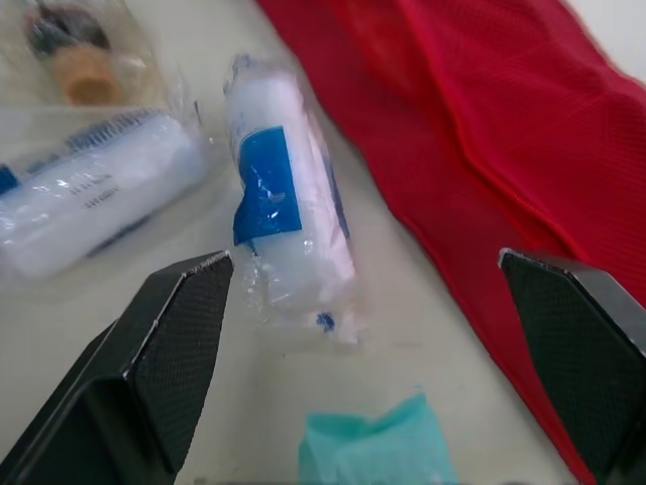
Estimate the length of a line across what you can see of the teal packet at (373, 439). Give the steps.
Actual span: about 3.9 cm
Endpoints: (303, 439), (444, 439)
Apparent span = 444 - 303 = 141 px
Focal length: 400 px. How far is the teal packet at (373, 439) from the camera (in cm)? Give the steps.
Distance = focal length * actual span / apparent span = 400 * 3.9 / 141 = 11.1 cm
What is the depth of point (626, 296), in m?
0.068
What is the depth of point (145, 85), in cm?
16.6
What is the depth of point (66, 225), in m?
0.121
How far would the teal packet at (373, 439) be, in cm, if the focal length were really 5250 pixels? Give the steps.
Distance = focal length * actual span / apparent span = 5250 * 3.9 / 141 = 145.2 cm
